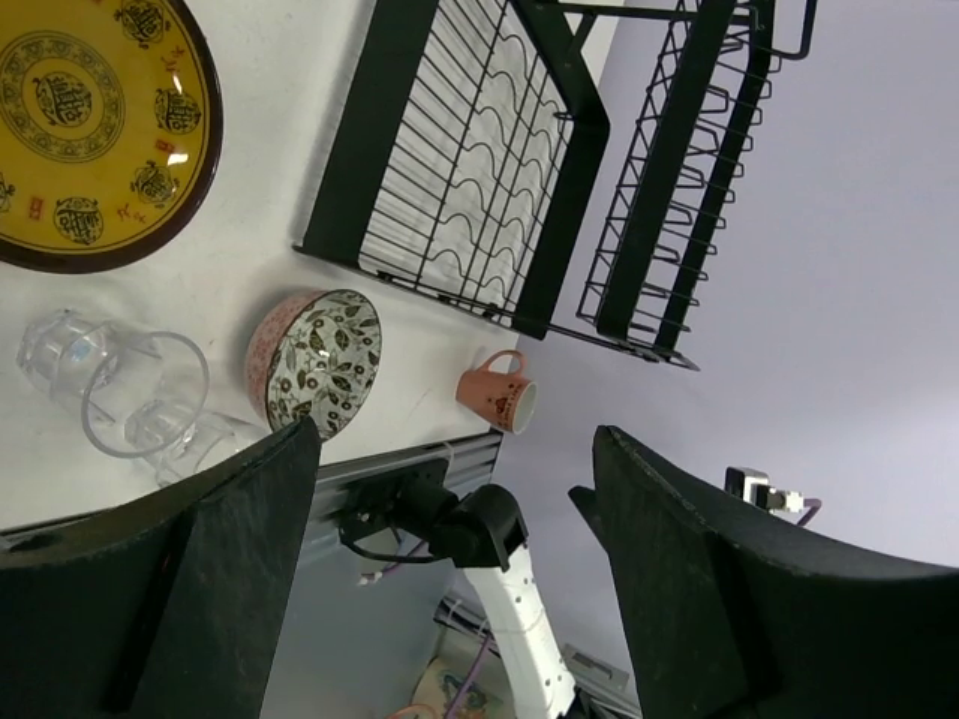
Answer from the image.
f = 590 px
(1) If the bowl @ (315, 351) were pushed directly away from the centre of the photo, which way would it move in the image, right or left?
[A] left
[B] right
Solution: A
(2) Suppose the image were accidentally flipped top-to-bottom. On which side of centre would the bowl @ (315, 351) then be, right or left?
[A] right
[B] left
Solution: B
